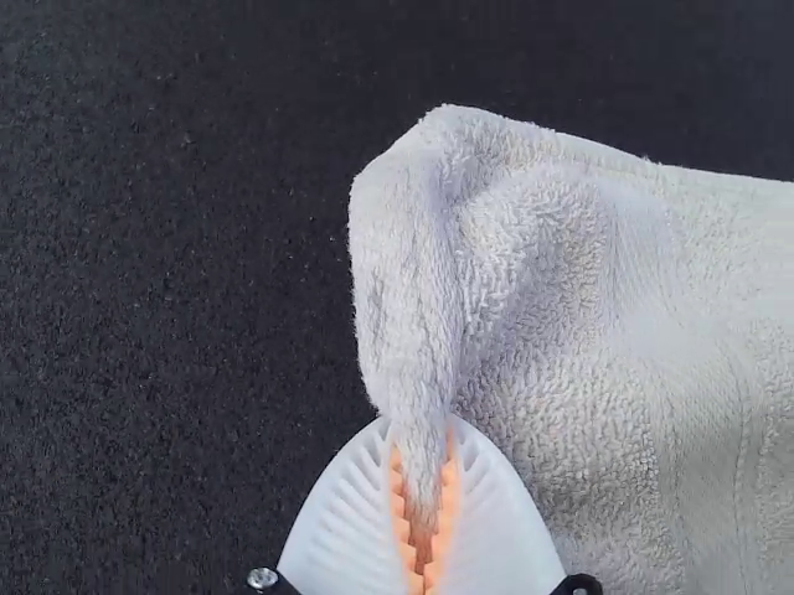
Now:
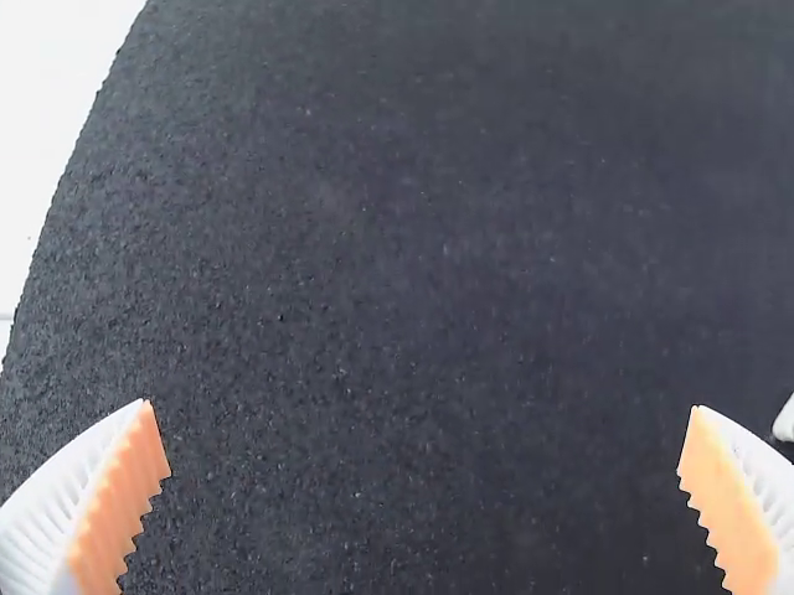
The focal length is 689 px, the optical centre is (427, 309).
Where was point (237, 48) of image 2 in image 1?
out of view
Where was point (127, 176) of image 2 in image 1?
out of view
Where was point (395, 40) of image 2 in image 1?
[109, 80]
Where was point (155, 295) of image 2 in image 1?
out of view
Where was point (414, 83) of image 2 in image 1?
[133, 172]
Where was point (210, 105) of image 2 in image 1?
out of view
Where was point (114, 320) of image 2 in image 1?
out of view
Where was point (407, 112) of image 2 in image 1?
[122, 247]
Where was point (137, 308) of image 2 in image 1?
out of view
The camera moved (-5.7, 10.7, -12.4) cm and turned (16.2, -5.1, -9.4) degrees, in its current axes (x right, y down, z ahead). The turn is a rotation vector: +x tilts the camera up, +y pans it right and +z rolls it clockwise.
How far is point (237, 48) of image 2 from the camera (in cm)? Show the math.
Same point in image 1: out of view, so can't triangulate
Estimated depth ≈ 31.4 cm
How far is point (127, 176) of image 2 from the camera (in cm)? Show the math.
Same point in image 1: out of view, so can't triangulate
Estimated depth ≈ 25.9 cm
